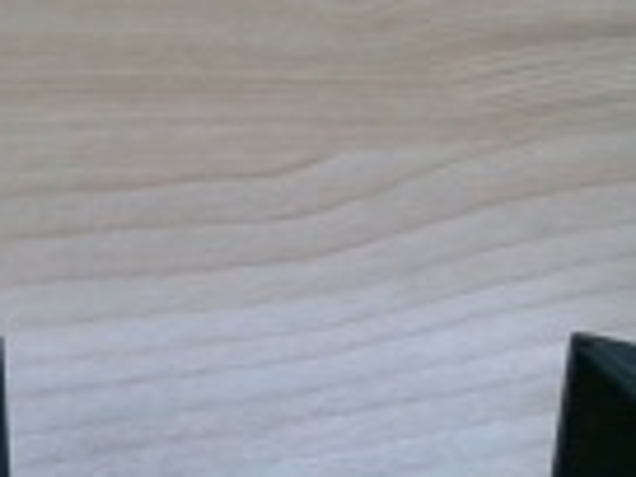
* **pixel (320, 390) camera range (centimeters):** 16.4
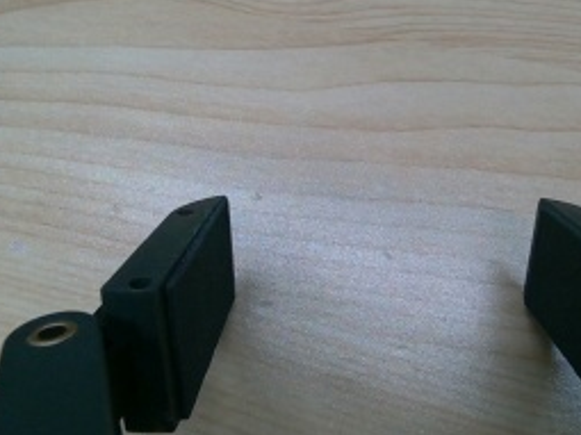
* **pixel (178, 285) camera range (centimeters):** 7.0
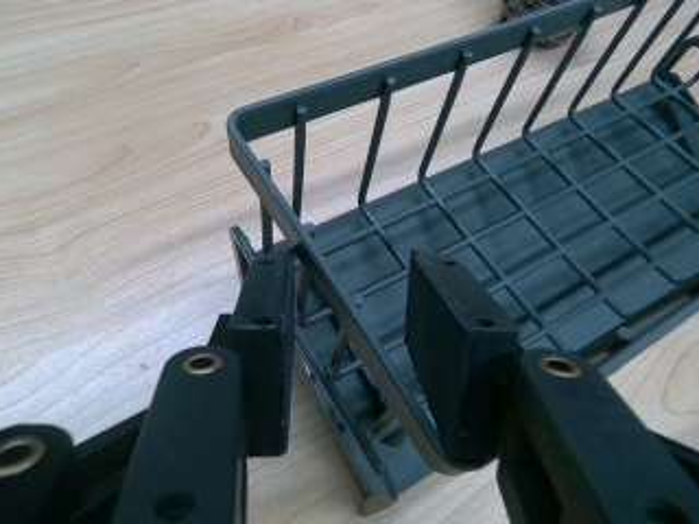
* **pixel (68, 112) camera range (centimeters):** 23.9
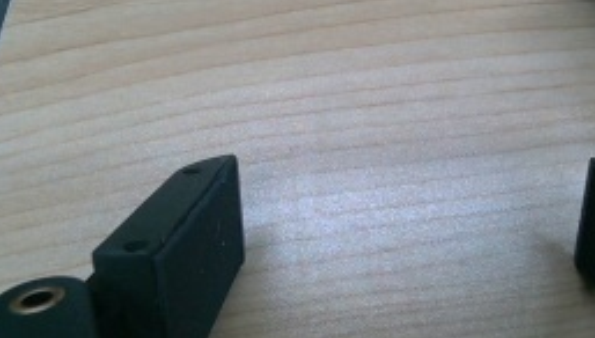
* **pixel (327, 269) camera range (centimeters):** 10.8
